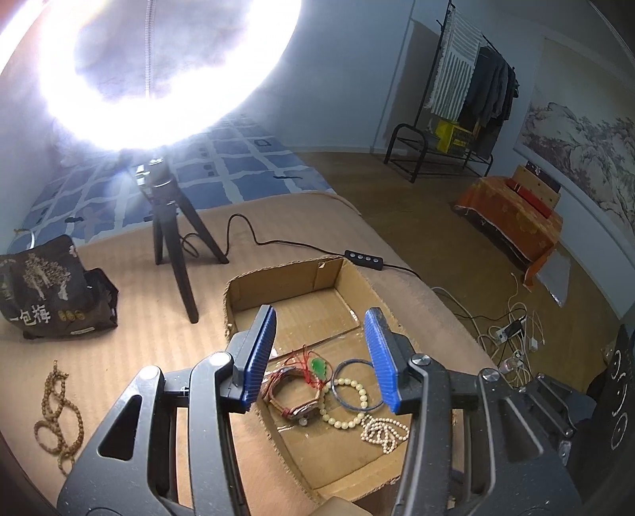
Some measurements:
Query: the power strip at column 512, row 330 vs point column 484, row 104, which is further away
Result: point column 484, row 104
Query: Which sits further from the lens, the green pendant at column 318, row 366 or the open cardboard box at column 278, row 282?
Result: open cardboard box
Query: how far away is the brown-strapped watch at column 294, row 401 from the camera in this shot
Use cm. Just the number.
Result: 22.8
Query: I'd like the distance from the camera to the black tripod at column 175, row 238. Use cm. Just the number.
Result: 24.5
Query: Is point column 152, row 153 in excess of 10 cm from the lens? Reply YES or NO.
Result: YES
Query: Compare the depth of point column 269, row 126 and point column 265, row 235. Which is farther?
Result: point column 269, row 126
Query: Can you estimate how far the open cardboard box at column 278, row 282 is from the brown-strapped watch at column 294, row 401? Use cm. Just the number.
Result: 14.7
